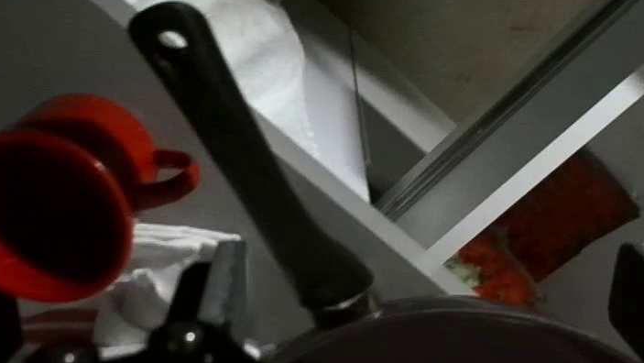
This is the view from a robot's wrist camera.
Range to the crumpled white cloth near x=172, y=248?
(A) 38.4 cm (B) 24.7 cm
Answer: A
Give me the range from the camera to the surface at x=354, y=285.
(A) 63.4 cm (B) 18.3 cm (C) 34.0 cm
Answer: C
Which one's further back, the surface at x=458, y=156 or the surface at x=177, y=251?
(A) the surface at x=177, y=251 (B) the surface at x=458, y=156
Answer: B
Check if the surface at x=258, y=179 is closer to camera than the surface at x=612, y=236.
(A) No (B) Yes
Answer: B
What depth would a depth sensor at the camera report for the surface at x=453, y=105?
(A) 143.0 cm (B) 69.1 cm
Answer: A
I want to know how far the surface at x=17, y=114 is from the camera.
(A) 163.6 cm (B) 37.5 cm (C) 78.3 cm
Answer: B
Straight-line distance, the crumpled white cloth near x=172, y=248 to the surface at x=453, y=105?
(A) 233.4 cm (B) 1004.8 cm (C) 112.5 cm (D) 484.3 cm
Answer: C
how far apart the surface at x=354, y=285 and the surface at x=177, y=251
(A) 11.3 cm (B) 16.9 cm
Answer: A
